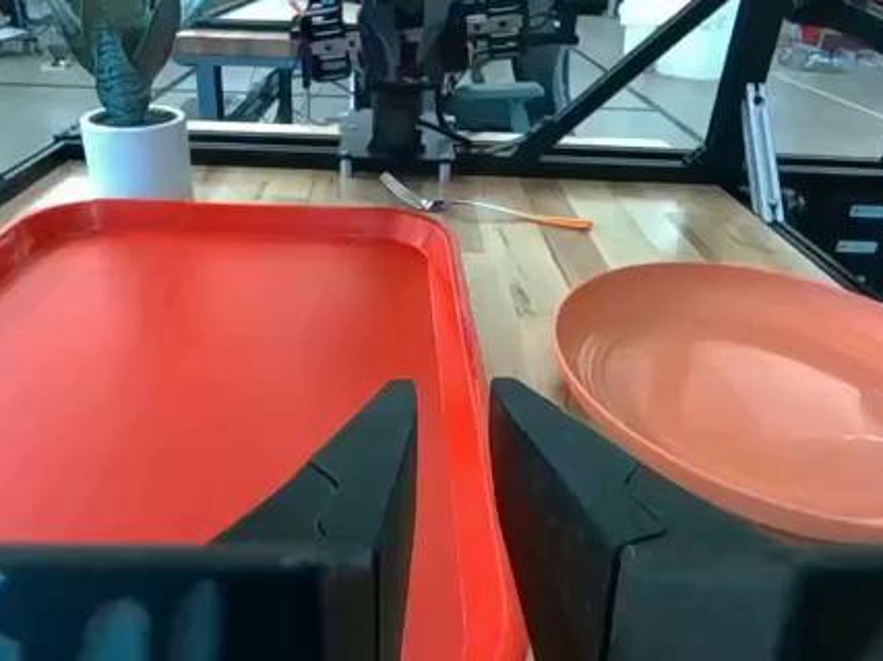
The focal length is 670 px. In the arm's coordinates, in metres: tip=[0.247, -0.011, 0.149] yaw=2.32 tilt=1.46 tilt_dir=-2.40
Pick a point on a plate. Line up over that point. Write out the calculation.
Plate: pixel (782, 393)
Spot straight below the gripper: below the image
Offset right in the image ≈ 0.222 m
Offset up in the image ≈ 0.243 m
Image right, in the arm's axes = (cos(yaw), sin(yaw)) = (cos(2.32), sin(2.32)) = (-0.681, 0.732)
Image up, in the arm's axes = (-sin(yaw), cos(yaw)) = (-0.732, -0.681)
Move = offset right × image right + offset up × image up = 0.222 × (-0.681, 0.732) + 0.243 × (-0.732, -0.681) = (-0.329, -0.003) m
Goal = tip + move = (0.247, -0.011) + (-0.329, -0.003) = (-0.082, -0.014) m
Length of the move = √((-0.329)² + (-0.003)²) = 0.329 m
Already lined up (within 0.02 m)? 0.329 ≥ 0.02, so no
